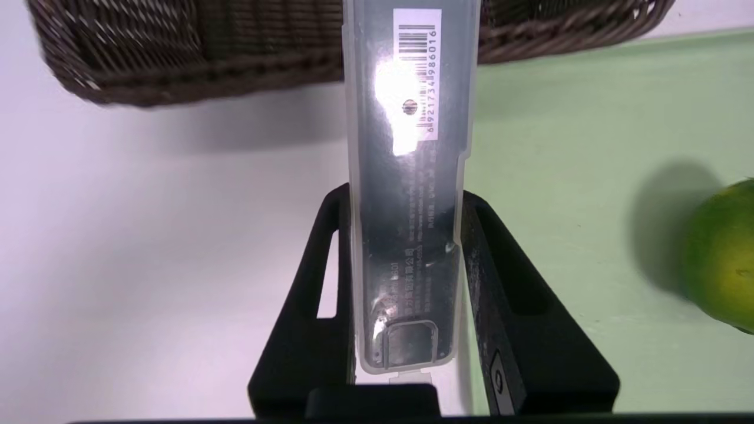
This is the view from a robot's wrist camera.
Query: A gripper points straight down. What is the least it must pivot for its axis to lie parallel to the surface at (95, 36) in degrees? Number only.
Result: 15
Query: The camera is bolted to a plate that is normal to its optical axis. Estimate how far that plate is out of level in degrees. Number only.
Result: 6
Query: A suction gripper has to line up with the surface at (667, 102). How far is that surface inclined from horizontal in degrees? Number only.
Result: 1
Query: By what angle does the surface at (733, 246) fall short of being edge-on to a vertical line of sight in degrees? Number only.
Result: 44
